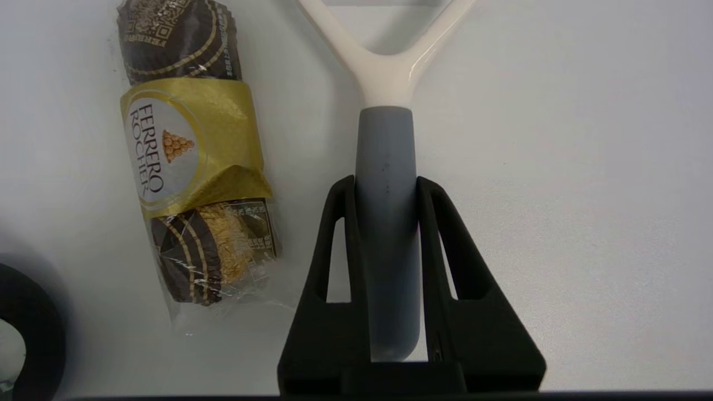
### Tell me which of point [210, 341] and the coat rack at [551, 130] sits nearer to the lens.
Not in view

### Is point [456, 200] located more distant from the camera compared to point [375, 203]?
Yes

### Find a peeler. Give the pixel, then the depth in centimeters.
[387, 167], 11.5 centimeters

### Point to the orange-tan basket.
No orange-tan basket in this image

